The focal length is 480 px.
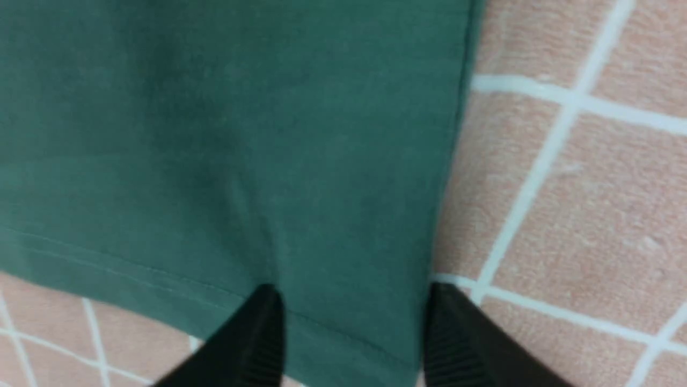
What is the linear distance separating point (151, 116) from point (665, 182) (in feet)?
0.35

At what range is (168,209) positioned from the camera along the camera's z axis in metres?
0.13

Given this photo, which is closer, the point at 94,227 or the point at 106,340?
the point at 94,227

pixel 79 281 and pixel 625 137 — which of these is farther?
pixel 79 281

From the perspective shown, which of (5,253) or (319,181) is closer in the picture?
(319,181)

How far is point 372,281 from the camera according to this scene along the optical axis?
11.8cm

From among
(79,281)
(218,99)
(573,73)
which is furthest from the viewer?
(79,281)

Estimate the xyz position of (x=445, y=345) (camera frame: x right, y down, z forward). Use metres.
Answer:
(0.021, 0.030, 0.100)

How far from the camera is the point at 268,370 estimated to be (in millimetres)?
99

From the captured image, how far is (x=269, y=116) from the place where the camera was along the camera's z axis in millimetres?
104

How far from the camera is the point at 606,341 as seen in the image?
0.11m

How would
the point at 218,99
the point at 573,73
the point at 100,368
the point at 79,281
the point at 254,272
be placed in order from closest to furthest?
1. the point at 573,73
2. the point at 218,99
3. the point at 254,272
4. the point at 79,281
5. the point at 100,368

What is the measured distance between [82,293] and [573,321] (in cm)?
14.2

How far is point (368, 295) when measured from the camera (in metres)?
0.12

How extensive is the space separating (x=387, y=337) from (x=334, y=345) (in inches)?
0.65

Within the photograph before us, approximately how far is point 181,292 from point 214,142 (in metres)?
0.05

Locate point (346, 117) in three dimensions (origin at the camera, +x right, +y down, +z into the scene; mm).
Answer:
(0, -17, 98)

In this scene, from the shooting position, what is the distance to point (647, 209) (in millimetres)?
92

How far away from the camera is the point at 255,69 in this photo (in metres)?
0.10

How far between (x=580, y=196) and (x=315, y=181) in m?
0.05

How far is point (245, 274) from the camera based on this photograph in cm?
13.1

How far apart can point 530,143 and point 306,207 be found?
0.05 m

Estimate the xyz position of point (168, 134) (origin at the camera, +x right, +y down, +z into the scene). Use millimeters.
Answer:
(-41, -15, 113)
